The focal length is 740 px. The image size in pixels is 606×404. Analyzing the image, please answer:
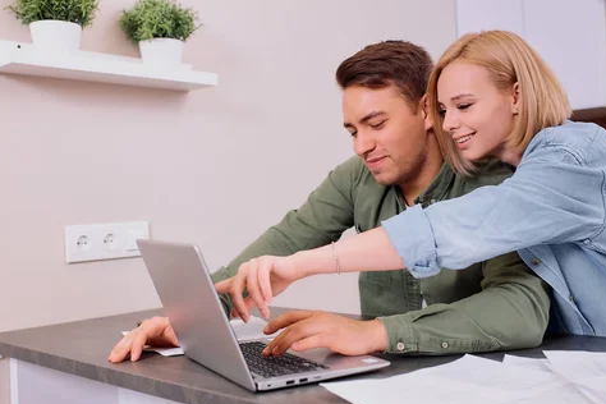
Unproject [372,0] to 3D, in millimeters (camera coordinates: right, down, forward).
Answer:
(252, -730, 2643)

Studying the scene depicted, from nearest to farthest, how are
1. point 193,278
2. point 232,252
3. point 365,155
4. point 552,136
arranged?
point 193,278 < point 552,136 < point 365,155 < point 232,252

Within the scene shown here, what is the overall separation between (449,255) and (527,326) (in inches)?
6.7

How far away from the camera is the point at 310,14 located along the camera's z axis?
241 centimetres

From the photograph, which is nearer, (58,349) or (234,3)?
(58,349)

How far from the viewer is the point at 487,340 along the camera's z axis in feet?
3.44

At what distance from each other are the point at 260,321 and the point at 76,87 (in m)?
0.79

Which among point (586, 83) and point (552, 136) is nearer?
point (552, 136)

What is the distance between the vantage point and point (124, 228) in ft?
6.18

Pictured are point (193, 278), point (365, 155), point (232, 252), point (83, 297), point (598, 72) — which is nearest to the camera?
point (193, 278)

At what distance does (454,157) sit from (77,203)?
941 millimetres

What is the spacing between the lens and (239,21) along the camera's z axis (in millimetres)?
2194

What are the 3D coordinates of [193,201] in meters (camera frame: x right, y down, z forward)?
(-0.30, 0.00, 2.05)

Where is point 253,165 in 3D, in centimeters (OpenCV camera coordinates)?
(-15, -11, 221)

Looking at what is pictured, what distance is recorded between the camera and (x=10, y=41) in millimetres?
1674

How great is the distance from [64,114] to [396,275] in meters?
0.89

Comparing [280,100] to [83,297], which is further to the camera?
[280,100]

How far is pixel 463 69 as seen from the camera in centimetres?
127

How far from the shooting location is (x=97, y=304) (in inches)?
72.3

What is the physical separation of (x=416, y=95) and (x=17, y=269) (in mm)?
982

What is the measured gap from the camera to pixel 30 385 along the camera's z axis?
1.42m

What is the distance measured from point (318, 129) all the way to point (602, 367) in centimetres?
164

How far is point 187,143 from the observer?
204cm
